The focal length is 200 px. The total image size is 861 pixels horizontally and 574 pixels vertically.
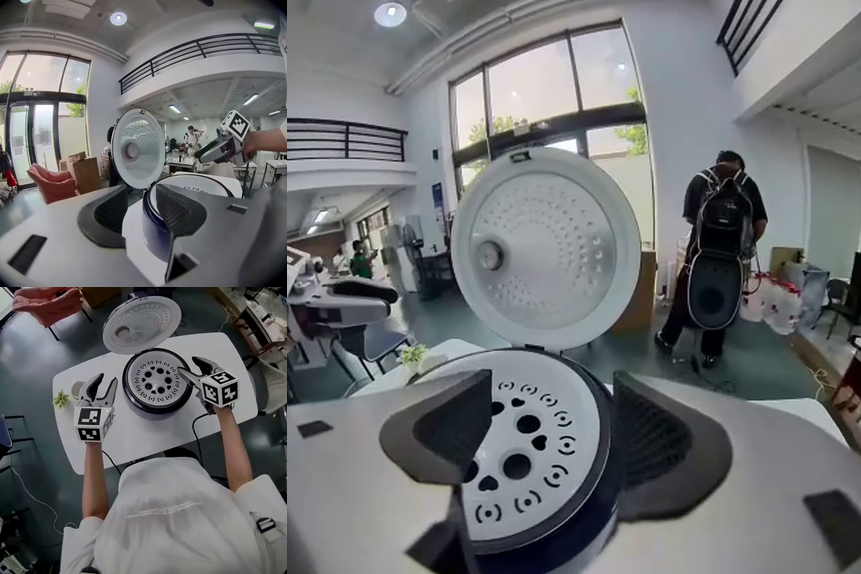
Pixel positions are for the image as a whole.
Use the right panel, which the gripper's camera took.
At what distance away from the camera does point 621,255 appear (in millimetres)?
215

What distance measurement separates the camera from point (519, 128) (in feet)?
8.535

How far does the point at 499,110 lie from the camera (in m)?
2.590

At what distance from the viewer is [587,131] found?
2.483m

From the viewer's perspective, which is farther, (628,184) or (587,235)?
(628,184)

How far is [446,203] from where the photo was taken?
3.146 metres

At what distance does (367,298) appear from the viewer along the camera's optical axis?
170 millimetres

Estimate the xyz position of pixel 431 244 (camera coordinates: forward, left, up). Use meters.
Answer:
(3.570, 3.068, 0.889)

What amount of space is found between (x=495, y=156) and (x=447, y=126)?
4.625 ft

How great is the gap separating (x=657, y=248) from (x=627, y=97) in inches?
88.36

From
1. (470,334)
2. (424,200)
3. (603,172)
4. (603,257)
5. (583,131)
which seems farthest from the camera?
(424,200)

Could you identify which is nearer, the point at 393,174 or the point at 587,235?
the point at 587,235

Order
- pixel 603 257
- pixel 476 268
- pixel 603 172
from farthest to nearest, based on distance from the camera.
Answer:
pixel 476 268 → pixel 603 257 → pixel 603 172

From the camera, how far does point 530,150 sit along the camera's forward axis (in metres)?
0.201

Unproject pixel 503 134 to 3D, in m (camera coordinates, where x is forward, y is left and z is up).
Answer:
(2.694, 1.146, 2.589)

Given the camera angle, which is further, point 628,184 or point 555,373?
point 628,184

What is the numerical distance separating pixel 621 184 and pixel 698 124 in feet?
4.389

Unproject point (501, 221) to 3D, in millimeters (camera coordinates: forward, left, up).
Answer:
(250, 97, 90)

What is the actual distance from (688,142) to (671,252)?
1.459 m

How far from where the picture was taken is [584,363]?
63.25 inches

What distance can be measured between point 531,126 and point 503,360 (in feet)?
11.645

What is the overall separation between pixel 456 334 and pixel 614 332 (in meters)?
1.781

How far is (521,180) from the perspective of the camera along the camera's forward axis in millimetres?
224
